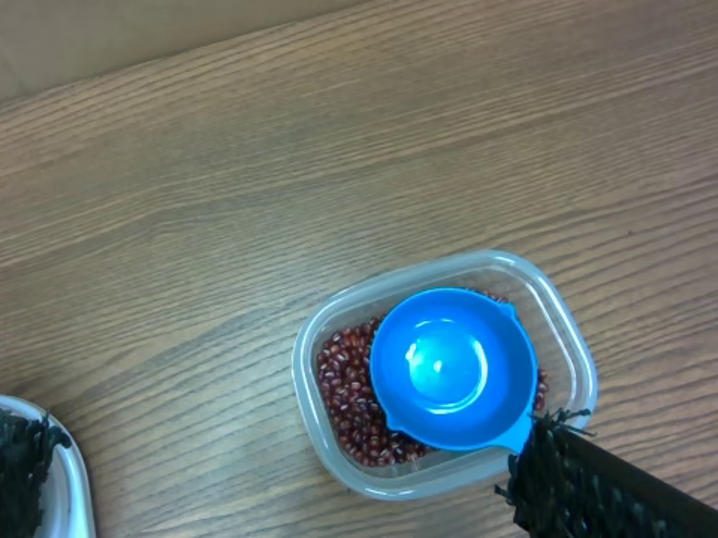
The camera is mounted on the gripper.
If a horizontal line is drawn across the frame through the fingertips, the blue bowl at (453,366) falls above it.
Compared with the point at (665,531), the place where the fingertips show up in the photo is higher.
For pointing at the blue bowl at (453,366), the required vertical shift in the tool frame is down.
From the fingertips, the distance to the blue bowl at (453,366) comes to 222 mm.
